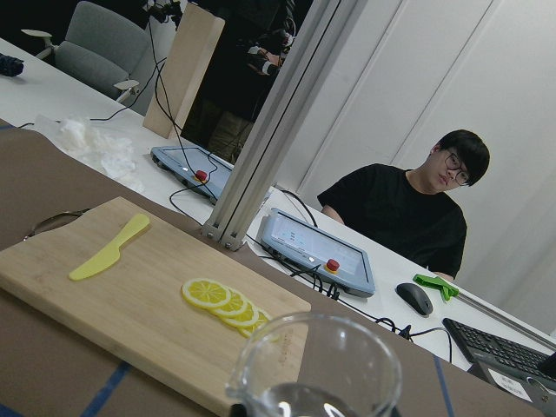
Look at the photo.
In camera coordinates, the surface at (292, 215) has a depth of 4 ft.
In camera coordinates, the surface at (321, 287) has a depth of 3 ft.
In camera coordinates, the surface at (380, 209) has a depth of 5 ft.
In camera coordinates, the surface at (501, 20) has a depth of 7 ft.
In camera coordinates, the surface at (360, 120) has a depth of 8 ft.
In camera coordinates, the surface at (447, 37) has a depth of 7 ft.
